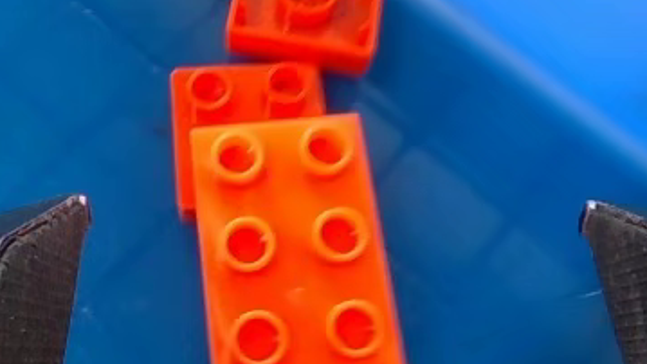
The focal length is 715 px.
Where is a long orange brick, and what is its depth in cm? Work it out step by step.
Location: (298, 302)
Edge pixels: (207, 314), (392, 292)
Apparent size = √((392 - 207)² + (314 - 292)²) = 186 px
Actual size ≈ 3.1 cm
Distance = focal length × actual size / apparent size = 715 × 3.1 / 186 = 11.9 cm
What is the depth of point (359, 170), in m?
0.13
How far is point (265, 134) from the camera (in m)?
0.13
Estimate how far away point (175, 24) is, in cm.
16.9
